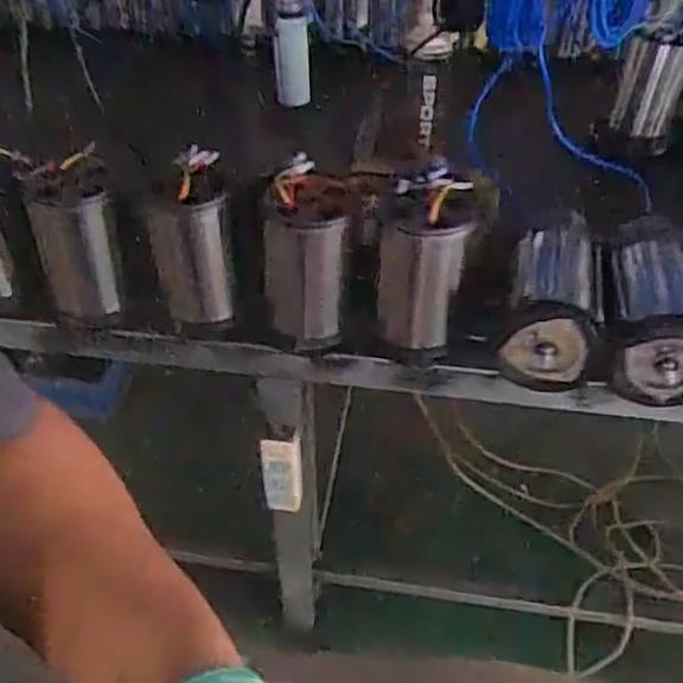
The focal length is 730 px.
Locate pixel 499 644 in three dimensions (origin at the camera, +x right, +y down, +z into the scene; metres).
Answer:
(0.307, 0.587, 1.409)

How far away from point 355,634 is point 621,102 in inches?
45.72

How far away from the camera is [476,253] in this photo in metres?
1.137

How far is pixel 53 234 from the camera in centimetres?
93.6

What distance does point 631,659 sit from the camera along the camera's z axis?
4.364 feet

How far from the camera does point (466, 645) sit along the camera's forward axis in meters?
1.431

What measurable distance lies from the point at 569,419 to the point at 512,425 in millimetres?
127

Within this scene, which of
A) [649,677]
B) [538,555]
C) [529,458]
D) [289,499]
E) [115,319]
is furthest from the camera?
[529,458]

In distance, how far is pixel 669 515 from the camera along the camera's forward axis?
1.577 metres

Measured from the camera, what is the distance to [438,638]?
1.452 meters

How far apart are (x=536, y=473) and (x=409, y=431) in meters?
0.323

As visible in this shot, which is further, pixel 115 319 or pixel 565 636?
pixel 565 636

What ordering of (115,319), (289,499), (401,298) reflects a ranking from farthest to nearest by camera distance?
(289,499) → (115,319) → (401,298)

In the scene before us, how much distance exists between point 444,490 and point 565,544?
0.269 m

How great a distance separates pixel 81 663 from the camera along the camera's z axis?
33.6 cm

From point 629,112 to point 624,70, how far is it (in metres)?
0.093

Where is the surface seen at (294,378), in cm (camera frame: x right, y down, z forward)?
(-6.5, 5.2, 100.3)

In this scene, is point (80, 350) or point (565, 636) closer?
point (80, 350)

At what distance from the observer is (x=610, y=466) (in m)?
1.610

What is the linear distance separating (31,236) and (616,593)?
3.886 ft

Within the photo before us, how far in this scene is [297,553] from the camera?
1.386 metres

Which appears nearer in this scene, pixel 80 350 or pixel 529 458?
pixel 80 350

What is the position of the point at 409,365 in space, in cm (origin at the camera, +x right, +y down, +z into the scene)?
(8.9, 3.2, 94.9)
